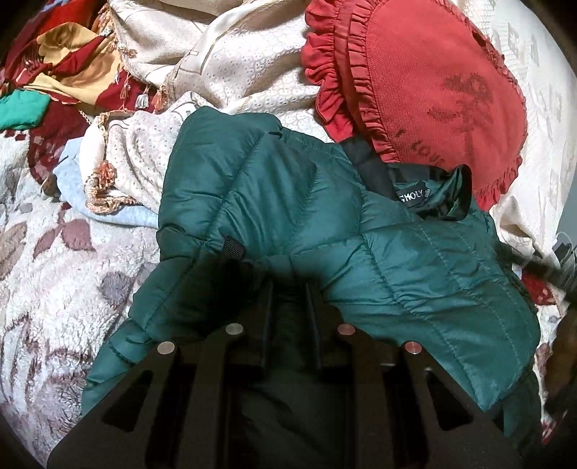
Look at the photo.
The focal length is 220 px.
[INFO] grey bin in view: no
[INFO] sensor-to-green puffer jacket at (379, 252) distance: 13cm
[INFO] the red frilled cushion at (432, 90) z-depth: 17cm
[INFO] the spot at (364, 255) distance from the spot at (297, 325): 6cm
